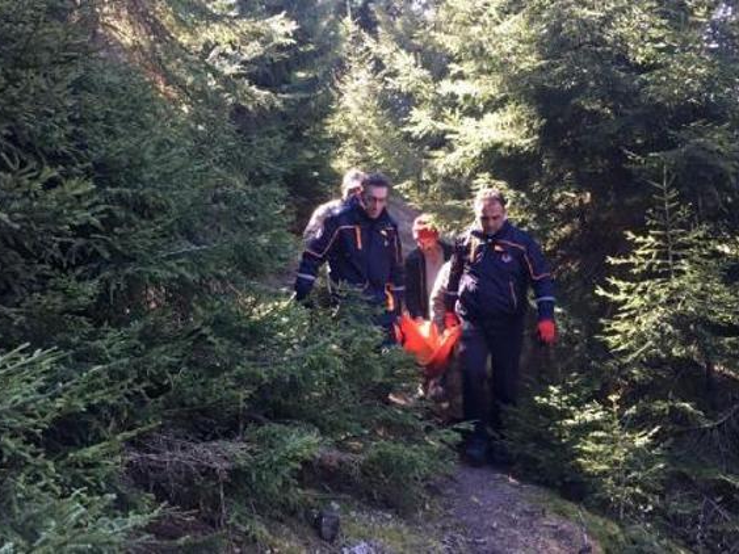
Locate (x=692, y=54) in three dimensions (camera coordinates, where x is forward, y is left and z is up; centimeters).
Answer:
(668, -276, 190)

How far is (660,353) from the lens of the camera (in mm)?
6533

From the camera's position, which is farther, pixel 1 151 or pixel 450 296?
pixel 450 296

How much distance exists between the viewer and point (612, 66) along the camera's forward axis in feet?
23.7

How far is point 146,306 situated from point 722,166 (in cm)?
475

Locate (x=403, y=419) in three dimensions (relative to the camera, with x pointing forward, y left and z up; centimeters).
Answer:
(571, -25, -104)

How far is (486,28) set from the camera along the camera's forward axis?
832cm

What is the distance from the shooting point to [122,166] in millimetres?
4302

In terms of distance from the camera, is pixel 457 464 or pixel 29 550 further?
pixel 457 464

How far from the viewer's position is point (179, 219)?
4622 mm

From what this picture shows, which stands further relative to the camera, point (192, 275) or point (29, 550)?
point (192, 275)

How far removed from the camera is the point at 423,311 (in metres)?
8.63

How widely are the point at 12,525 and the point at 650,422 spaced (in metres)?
5.42

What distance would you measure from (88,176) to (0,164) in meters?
0.46

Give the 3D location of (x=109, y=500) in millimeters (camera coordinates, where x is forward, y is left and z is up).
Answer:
(2987, 992, -854)

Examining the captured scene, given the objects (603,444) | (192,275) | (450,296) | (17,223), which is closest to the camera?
(17,223)

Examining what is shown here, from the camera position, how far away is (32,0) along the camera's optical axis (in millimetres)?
4068

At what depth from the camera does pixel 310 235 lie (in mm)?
7250

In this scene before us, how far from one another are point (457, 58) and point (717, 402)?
5.08 metres

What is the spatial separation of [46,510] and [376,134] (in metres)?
10.9

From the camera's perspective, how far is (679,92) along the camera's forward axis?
22.0ft

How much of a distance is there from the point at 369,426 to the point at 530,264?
2.32 meters

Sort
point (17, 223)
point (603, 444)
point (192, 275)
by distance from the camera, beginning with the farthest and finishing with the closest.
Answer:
point (603, 444) → point (192, 275) → point (17, 223)
